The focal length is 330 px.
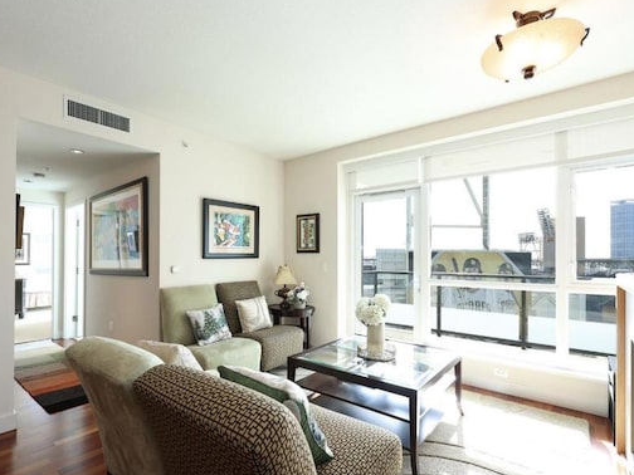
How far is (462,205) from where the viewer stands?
3.60 metres

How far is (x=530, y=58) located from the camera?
186 cm

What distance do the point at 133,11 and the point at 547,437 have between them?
377 centimetres

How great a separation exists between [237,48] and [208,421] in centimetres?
218

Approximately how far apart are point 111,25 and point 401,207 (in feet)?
10.3

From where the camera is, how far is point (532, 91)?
9.35ft

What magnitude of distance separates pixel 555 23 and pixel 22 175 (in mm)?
5505

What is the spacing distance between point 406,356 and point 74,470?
7.49 ft

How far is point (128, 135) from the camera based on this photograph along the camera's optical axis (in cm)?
309

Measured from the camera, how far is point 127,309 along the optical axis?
3.74 metres

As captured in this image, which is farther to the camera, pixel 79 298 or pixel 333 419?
pixel 79 298

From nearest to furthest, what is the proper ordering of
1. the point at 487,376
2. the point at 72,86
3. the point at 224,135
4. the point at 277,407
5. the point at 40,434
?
the point at 277,407, the point at 40,434, the point at 72,86, the point at 487,376, the point at 224,135

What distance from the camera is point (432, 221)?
148 inches

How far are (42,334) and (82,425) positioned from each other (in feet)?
12.2

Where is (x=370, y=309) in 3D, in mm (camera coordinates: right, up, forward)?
(407, -558, 2555)

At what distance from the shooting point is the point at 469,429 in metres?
2.43

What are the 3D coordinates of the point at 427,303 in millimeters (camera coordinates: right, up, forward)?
(1212, -736, 3712)

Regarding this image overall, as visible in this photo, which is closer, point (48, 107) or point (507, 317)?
point (48, 107)

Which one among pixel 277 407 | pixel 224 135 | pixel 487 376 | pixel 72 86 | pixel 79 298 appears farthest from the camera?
pixel 79 298

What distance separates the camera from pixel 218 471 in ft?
3.05

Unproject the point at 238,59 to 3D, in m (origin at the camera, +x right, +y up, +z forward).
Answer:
(-0.55, 1.22, 2.31)

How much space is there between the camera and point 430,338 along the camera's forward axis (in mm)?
3695

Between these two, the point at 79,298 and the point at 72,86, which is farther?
the point at 79,298
